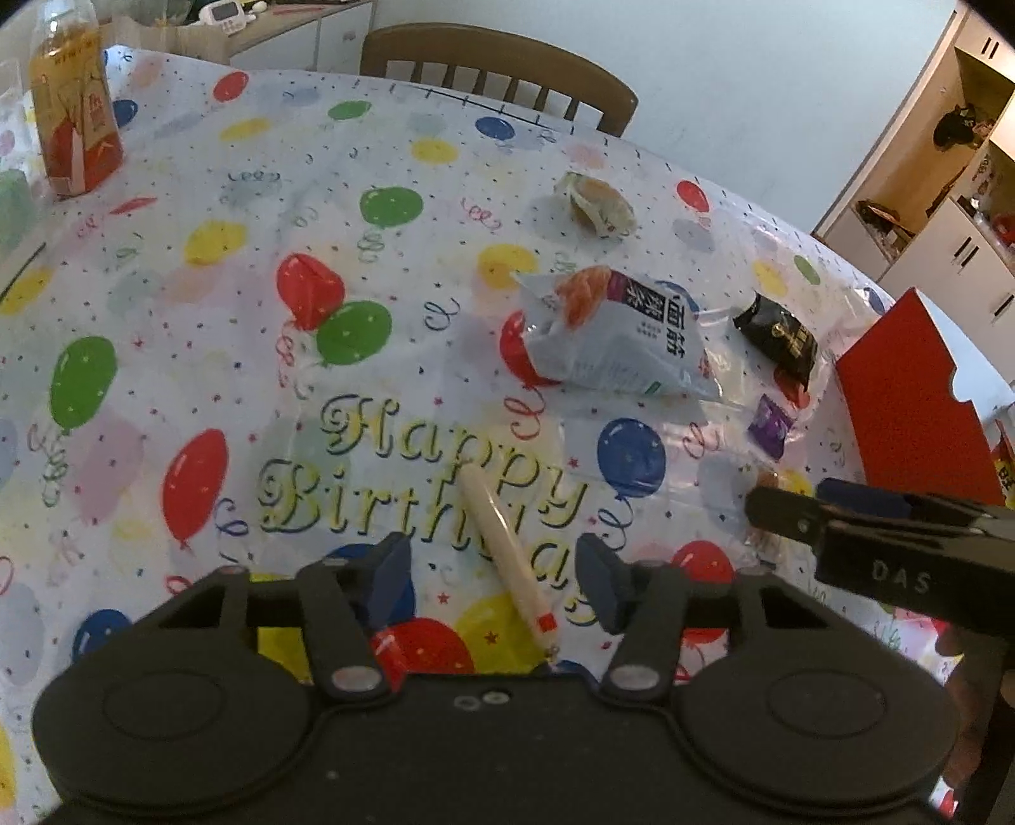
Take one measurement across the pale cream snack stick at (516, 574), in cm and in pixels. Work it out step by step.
Real span ≈ 8.7 cm
Edges: (463, 463), (556, 655)
Span in pixels = √((556 − 463)² + (655 − 463)²) = 213 px
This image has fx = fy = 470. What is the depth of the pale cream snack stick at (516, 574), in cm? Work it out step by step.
Distance = focal length × real span / span in pixels = 470 × 8.7 / 213 = 19.2 cm
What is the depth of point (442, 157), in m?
0.333
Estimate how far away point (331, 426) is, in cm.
19.4
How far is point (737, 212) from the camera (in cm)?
43.2
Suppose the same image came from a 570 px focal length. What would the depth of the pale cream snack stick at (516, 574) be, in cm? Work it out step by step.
Distance = focal length × real span / span in pixels = 570 × 8.7 / 213 = 23.3 cm
